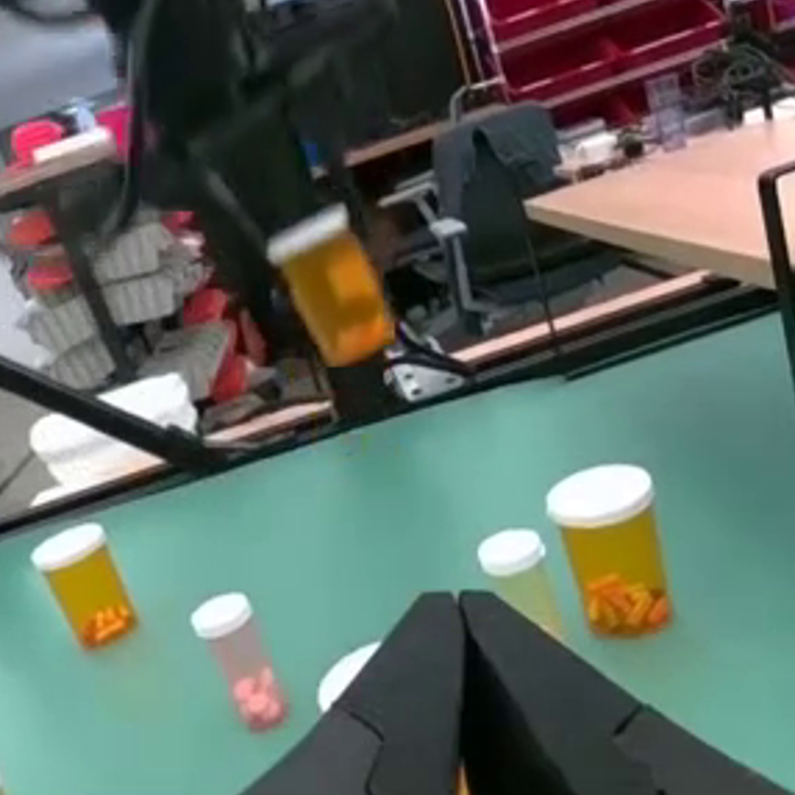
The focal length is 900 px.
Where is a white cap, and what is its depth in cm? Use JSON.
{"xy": [599, 496], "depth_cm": 38.2}
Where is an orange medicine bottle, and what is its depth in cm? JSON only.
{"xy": [321, 259], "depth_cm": 44.1}
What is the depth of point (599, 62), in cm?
389.6
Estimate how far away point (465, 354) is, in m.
0.836
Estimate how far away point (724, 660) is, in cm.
35.8
